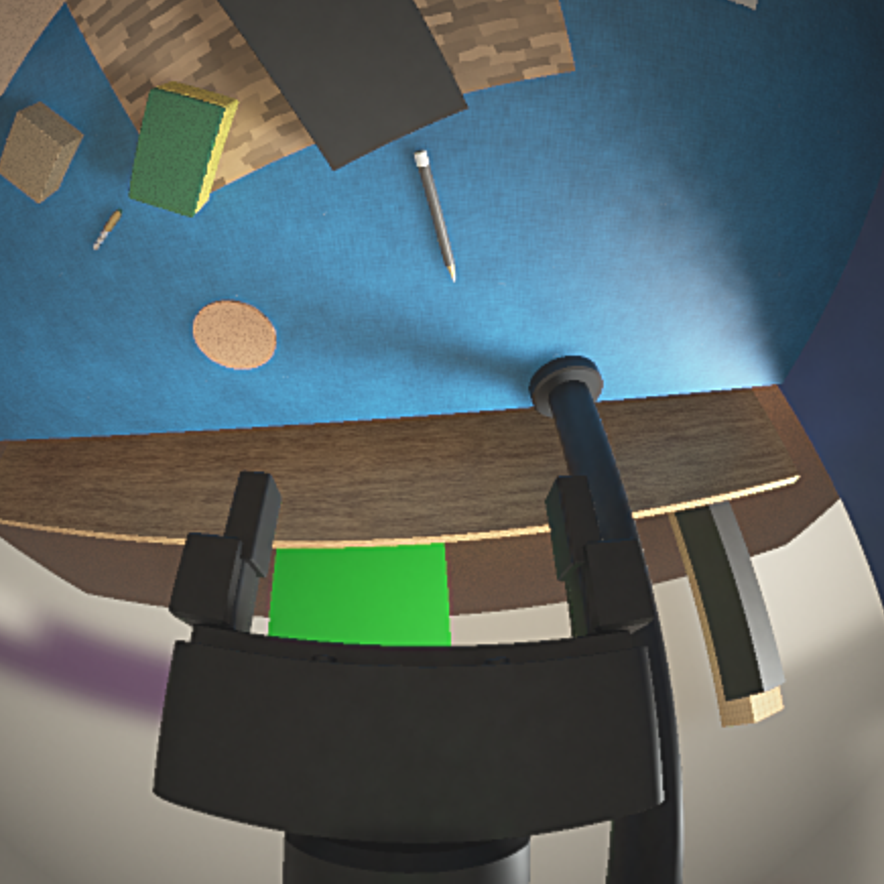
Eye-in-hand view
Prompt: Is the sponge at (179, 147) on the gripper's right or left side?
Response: left

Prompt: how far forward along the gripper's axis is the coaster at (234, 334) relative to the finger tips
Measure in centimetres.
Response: 27.7

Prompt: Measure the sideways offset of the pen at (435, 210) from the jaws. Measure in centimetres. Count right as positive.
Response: 1.6

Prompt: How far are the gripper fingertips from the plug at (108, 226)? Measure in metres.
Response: 0.389

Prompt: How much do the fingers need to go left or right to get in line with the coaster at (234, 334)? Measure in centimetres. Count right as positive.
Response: -18.8

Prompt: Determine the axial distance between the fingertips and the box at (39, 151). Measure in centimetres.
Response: 23.9

